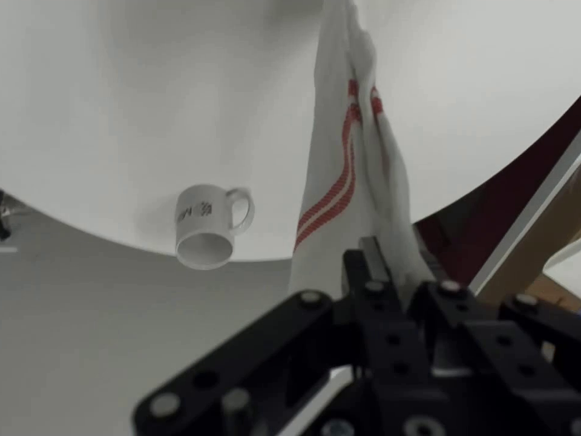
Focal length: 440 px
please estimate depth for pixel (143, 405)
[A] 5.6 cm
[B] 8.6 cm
B
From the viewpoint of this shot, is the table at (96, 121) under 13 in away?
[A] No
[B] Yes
A
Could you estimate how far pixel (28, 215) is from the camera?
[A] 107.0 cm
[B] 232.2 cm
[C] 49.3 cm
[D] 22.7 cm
A
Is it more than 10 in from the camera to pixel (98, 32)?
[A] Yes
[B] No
A
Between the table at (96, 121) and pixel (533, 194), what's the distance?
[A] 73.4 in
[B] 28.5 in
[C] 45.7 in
B
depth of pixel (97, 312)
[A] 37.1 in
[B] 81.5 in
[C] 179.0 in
A
